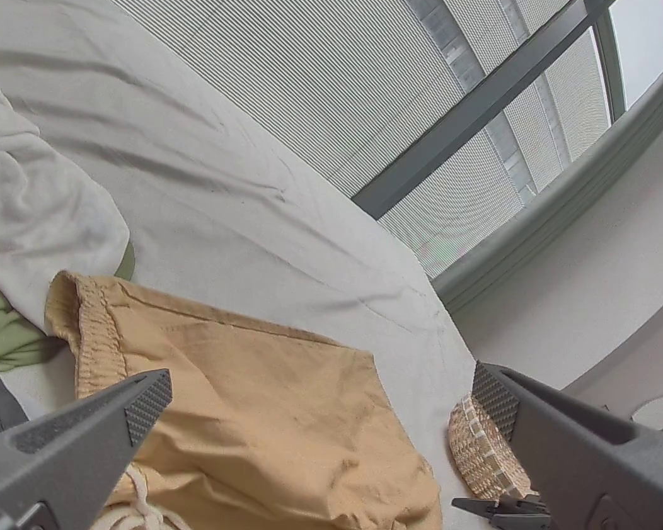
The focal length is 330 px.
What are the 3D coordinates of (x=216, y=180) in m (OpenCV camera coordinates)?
(-0.195, -0.140, 0.519)

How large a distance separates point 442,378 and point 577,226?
5.723 feet

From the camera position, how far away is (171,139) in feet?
1.564

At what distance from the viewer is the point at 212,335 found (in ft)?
1.036

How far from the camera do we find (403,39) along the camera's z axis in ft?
3.437

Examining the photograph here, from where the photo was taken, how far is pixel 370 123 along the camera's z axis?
4.169ft

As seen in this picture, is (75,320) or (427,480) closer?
(75,320)

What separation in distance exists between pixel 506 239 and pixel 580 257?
1.850ft

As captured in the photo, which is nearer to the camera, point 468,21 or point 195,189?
point 195,189

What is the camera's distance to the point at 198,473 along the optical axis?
18.8cm

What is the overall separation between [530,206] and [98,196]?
1978 millimetres

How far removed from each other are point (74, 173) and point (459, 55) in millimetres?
1449

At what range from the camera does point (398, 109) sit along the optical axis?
1.264 meters

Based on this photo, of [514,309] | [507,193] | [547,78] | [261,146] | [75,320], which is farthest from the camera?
[514,309]

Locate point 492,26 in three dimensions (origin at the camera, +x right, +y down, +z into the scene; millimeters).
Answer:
(719, -996, 1088)

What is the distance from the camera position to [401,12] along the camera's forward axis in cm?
97.4

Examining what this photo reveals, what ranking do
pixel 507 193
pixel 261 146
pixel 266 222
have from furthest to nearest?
pixel 507 193
pixel 261 146
pixel 266 222

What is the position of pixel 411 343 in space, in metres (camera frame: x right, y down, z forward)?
(0.194, 0.192, 0.787)

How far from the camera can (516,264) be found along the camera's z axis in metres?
1.920

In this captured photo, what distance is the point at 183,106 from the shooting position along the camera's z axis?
0.593m

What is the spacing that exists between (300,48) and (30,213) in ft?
3.523

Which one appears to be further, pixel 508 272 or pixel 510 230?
pixel 508 272

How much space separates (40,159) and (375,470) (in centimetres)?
46.4
